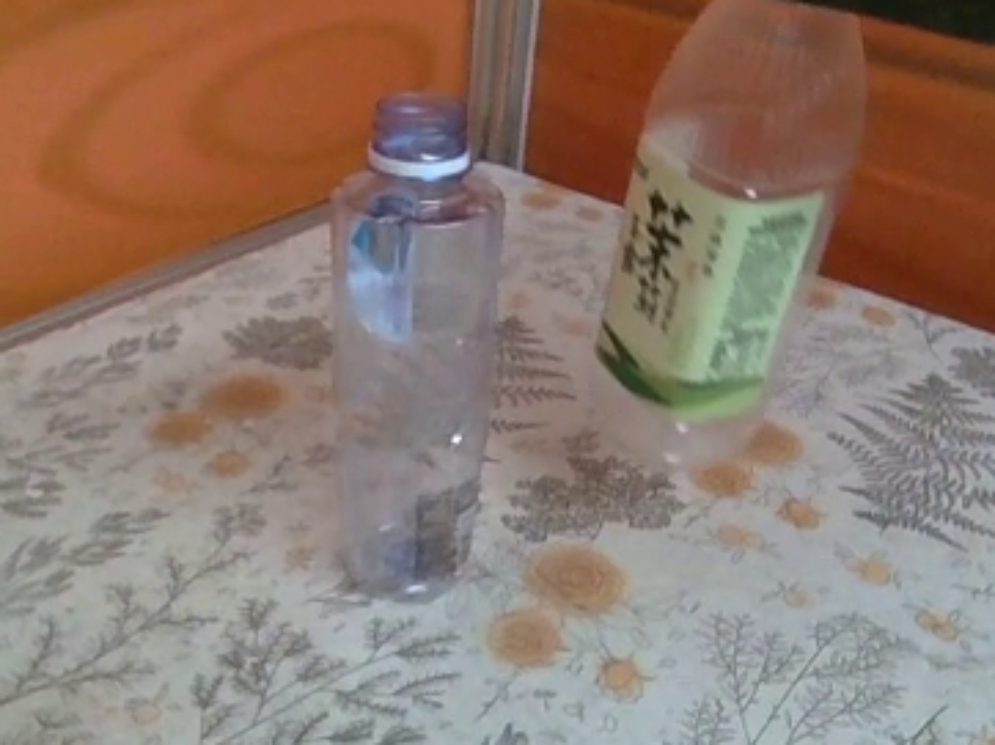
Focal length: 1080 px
Question: The plain bluish bottle at (x=413, y=221) — how long is it? Use millimeters.
Answer: 179 mm.

Question: How wide does the hand have to open to take the plain bluish bottle at (x=413, y=221)? Use millimeters.
Answer: 53 mm.

Question: i need the depth for the plain bluish bottle at (x=413, y=221)
Use millimeters.
Answer: 326 mm.

